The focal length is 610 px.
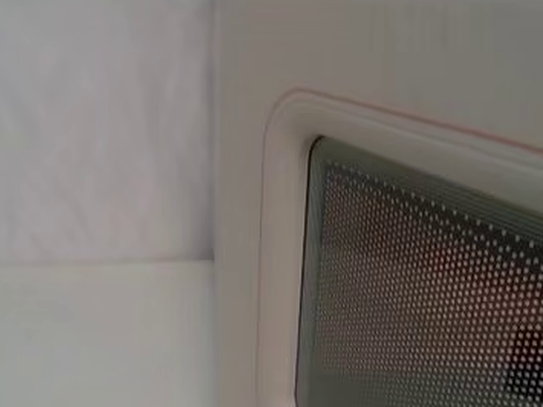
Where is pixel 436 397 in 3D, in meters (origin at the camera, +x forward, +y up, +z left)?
(0.187, -0.060, -0.051)

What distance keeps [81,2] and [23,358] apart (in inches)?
11.15

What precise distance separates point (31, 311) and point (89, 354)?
0.259 ft

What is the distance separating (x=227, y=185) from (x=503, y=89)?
14.7 cm

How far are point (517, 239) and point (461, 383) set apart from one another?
51 mm

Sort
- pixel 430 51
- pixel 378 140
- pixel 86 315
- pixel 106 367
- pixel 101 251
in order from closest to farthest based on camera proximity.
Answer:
pixel 430 51 < pixel 378 140 < pixel 106 367 < pixel 86 315 < pixel 101 251

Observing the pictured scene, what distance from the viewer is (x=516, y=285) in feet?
0.51

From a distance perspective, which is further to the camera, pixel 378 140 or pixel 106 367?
pixel 106 367

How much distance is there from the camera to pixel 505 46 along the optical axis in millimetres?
139

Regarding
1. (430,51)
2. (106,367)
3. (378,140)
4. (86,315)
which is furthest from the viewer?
(86,315)

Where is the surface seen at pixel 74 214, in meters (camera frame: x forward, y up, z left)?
(0.557, -0.011, 0.183)

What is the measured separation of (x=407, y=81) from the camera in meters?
0.17

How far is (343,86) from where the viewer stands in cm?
19.4

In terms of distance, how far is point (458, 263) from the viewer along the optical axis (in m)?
0.17

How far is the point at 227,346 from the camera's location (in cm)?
30.1

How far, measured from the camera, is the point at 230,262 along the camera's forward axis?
0.920 feet

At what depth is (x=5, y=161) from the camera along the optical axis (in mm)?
529

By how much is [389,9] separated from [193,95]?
379 millimetres

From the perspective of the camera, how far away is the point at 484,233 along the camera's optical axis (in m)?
0.16

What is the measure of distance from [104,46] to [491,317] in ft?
1.40

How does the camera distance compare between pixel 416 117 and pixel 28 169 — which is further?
pixel 28 169

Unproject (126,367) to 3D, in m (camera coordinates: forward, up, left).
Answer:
(0.431, -0.119, 0.105)

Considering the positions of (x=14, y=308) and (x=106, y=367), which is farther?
(x=14, y=308)
